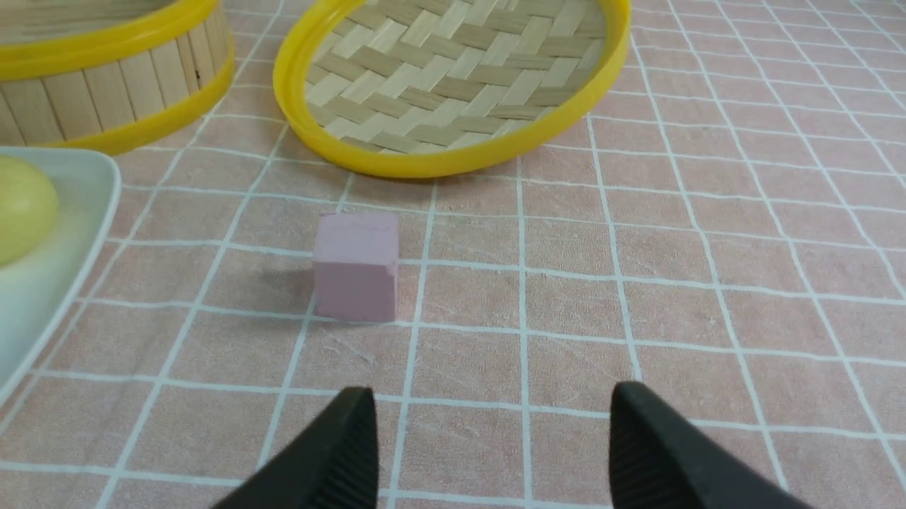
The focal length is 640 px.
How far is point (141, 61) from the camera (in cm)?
35.1
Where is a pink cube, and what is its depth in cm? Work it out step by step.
Position in the image: (357, 241)
Opposite edges: (356, 213), (356, 321)
Size in pixels = 321 - 213 = 108 px
True size ≈ 4.8 cm
Distance = focal length × true size / size in pixels = 640 × 4.8 / 108 = 28.4 cm
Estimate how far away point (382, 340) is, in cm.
27.9
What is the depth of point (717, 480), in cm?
8.2
